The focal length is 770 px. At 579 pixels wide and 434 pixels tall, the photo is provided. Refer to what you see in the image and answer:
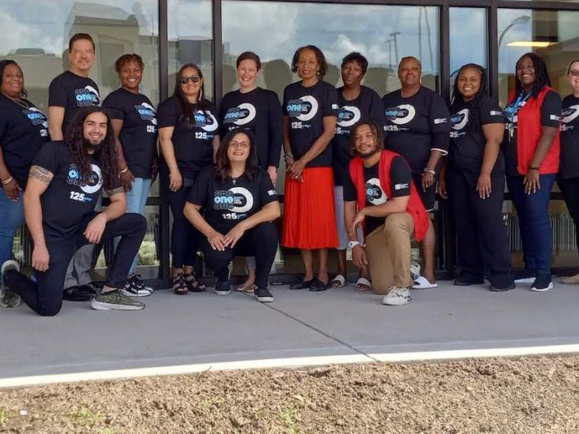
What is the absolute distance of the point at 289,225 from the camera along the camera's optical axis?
556 centimetres

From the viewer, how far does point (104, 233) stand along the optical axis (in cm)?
469

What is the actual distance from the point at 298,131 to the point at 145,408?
3.03 meters

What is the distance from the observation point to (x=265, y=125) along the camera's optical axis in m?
5.38

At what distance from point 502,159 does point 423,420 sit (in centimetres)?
313

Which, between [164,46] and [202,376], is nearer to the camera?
[202,376]

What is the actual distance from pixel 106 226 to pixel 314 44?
2521mm

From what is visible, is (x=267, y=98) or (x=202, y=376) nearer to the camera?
(x=202, y=376)

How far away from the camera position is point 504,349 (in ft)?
12.2

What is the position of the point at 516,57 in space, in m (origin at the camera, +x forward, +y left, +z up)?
(6.52, -1.88, 1.34)

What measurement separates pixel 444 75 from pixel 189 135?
7.27 ft

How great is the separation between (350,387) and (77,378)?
111cm

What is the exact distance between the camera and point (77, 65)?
200 inches

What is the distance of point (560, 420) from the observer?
3.08 meters

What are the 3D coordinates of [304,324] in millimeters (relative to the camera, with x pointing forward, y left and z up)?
(4291, -80, -592)

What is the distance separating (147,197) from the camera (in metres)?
5.57

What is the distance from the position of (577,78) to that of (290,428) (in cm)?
386

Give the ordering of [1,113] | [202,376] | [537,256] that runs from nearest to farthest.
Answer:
[202,376] < [1,113] < [537,256]

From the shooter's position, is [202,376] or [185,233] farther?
[185,233]

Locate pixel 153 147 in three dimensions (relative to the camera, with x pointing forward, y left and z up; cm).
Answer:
(536, 96, 49)

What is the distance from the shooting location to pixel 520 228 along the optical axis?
6.26m

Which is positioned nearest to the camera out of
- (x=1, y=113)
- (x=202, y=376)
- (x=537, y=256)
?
(x=202, y=376)

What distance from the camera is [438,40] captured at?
248 inches
